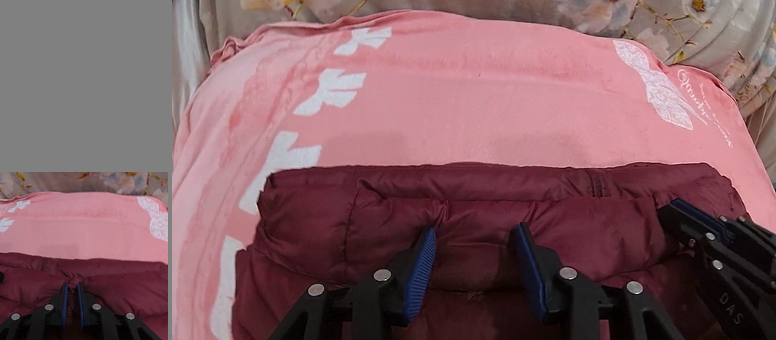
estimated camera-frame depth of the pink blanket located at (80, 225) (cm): 30.0
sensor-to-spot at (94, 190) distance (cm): 42.4
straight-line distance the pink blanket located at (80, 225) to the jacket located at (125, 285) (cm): 22.4
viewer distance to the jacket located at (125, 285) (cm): 11.9
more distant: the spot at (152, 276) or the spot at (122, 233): spot at (122, 233)
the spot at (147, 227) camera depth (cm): 28.4
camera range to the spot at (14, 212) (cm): 37.4
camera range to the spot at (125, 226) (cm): 28.6
